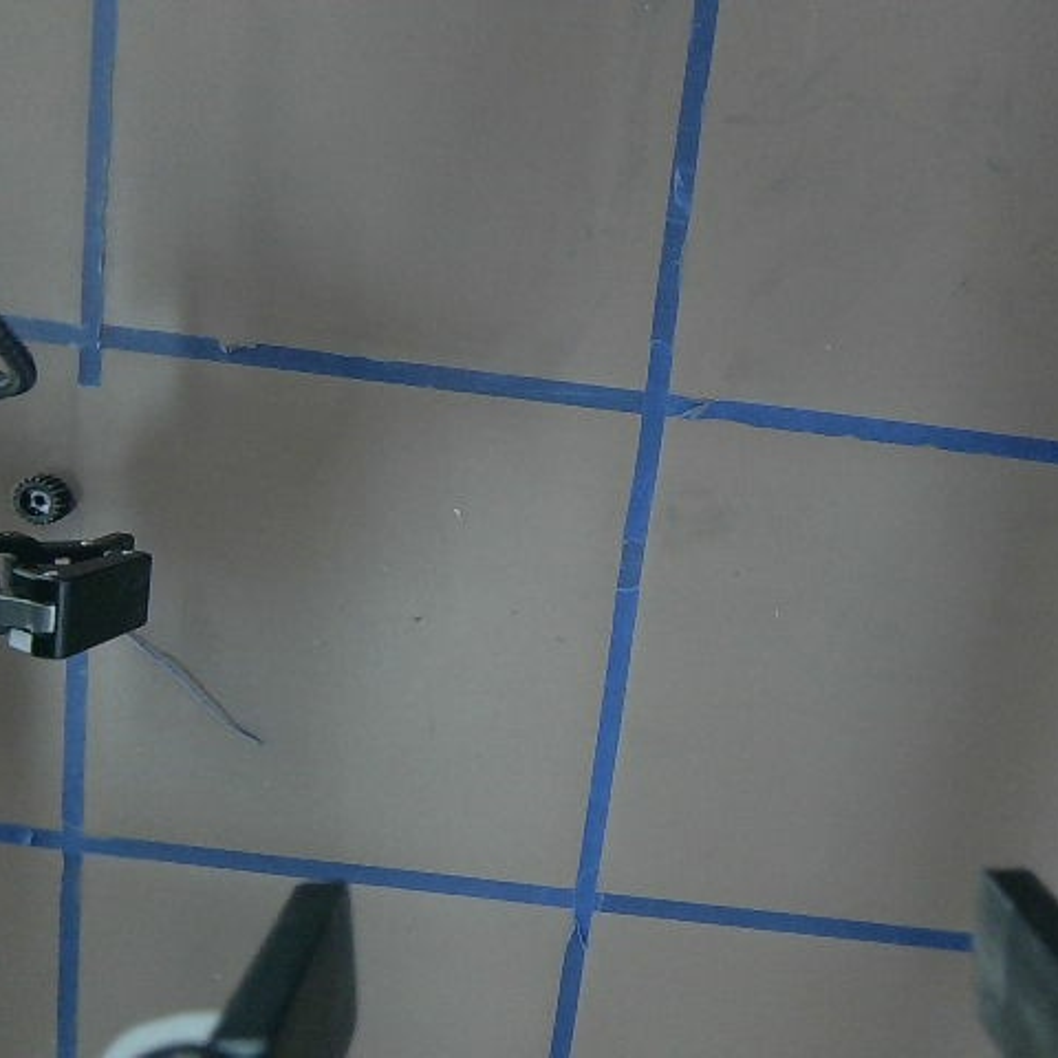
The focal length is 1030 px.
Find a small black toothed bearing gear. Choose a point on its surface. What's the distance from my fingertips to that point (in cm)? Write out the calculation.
Where the fingertips would meet: pixel (657, 898), depth ≈ 16.0 cm
Small black toothed bearing gear: pixel (45, 501), depth ≈ 45.0 cm
Ahead = object depth - fingertip depth = 45.0 - 16.0 = 29.0 cm
Right of the fingertips ≈ -24.8 cm
Down from the fingertips ≈ -7.0 cm
Distance = √(ahead² + right² + down²) = √(29.0² + (-24.8)² + (-7.0)²) = 38.8 cm
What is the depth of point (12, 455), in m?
0.452
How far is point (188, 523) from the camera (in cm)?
45.8
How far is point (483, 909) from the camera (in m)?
0.496
